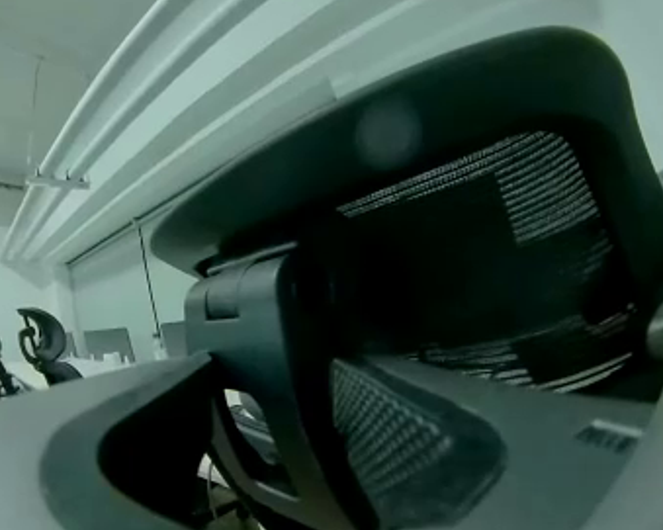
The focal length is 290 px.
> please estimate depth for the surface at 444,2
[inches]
Approx. 31.1 in
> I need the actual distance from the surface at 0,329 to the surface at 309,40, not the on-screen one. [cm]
Approx. 432.7 cm
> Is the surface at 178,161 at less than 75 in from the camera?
Yes
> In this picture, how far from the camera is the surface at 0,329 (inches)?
Approx. 86.0 in
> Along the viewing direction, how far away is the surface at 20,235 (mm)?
Approx. 1919 mm
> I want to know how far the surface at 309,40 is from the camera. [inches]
Approx. 37.2 in
